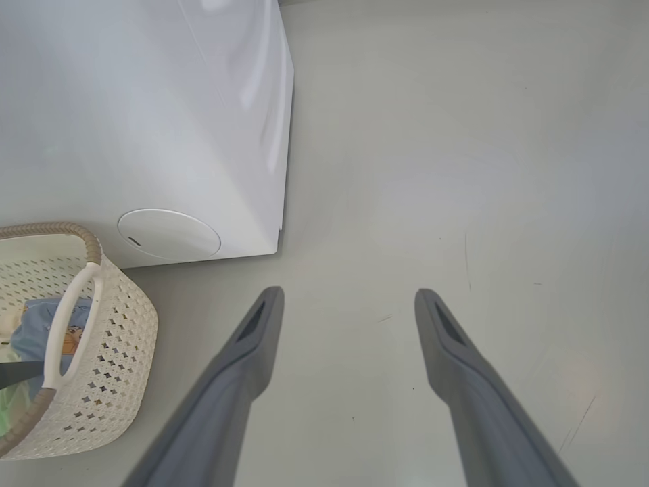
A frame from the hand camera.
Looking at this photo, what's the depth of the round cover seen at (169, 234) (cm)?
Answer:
37.5 centimeters
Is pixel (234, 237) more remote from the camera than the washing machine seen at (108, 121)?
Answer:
yes
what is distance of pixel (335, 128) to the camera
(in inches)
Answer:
20.9 inches
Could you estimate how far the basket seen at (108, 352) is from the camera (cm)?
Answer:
30.8 centimeters
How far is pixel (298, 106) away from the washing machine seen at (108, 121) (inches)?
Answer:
15.0 inches
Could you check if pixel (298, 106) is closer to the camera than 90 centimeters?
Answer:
yes
